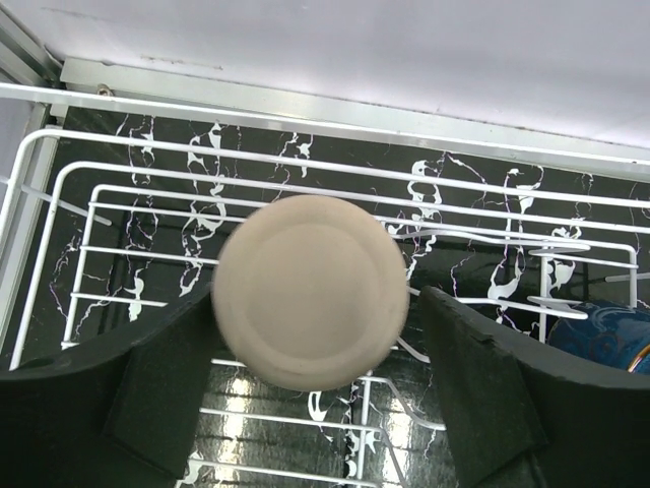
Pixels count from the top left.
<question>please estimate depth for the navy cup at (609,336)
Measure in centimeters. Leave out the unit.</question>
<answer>20.6</answer>
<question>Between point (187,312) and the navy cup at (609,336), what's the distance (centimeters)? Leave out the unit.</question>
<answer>21.2</answer>
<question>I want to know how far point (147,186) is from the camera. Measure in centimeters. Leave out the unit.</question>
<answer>28.4</answer>
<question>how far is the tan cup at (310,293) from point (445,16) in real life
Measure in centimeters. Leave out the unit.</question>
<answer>18.2</answer>
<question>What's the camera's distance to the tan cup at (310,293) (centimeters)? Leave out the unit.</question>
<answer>11.7</answer>
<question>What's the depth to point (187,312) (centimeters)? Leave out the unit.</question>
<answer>11.8</answer>
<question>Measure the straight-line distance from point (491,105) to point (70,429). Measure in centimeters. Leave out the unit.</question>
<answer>30.3</answer>
